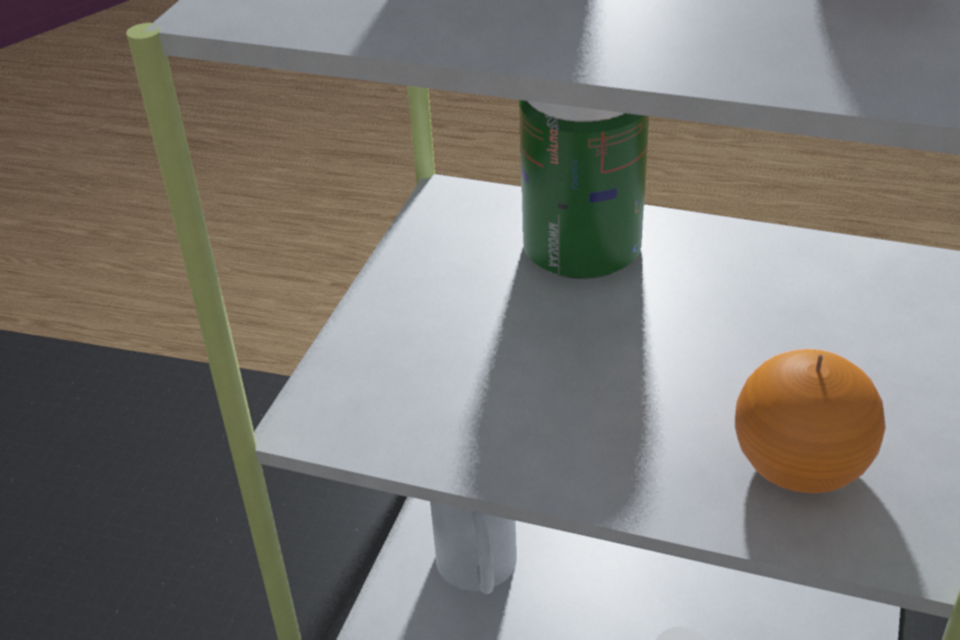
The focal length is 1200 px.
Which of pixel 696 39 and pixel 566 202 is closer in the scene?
pixel 696 39

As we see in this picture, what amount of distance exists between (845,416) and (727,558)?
97 mm

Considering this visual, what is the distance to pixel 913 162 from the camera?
2702 millimetres

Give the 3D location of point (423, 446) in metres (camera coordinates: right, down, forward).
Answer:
(-0.033, 0.074, 0.705)

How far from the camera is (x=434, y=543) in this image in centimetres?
95.4

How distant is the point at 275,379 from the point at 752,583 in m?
0.496

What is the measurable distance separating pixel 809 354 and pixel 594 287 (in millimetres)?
200

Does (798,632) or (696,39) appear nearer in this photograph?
(696,39)

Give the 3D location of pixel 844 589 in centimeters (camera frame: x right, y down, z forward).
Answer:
(18.9, 14.0, 62.1)

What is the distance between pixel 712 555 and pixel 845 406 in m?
0.105

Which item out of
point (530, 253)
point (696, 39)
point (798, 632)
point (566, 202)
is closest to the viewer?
point (696, 39)

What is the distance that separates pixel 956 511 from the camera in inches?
25.57

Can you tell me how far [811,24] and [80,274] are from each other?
222.2 centimetres

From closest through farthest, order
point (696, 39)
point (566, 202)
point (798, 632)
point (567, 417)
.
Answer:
point (696, 39) < point (567, 417) < point (566, 202) < point (798, 632)

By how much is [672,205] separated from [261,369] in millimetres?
966

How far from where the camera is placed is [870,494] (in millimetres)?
661

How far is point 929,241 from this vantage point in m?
2.472

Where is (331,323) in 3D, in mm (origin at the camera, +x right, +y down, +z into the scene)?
(-99, 2, 796)

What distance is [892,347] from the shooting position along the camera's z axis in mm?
754

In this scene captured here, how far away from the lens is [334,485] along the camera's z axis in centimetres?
106.1

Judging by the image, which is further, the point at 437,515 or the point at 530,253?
the point at 437,515

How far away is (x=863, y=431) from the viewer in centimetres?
62.2

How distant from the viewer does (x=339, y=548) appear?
1006 mm
